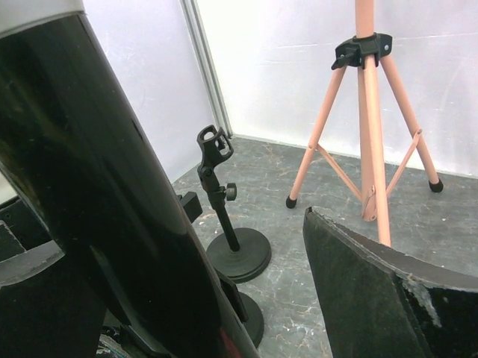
### If the robot picked up the microphone at pixel [7, 57], which way would it have to carry it in the image to reach the black stand at pixel [238, 250], down or up?
Down

### Would going 20 cm forward take the gripper's fingertips beyond the music stand at pixel [361, 52]?
No

### The black stand at pixel [238, 250] is the goal; which way does the microphone at pixel [7, 57] move relative to the camera: farther or closer?
Farther

### relative to the microphone at pixel [7, 57], is the music stand at pixel [361, 52] left or right in the picture?
Right

### Would shifting the black stand at pixel [238, 250] to the right be the way to align it with the stationary gripper?
No

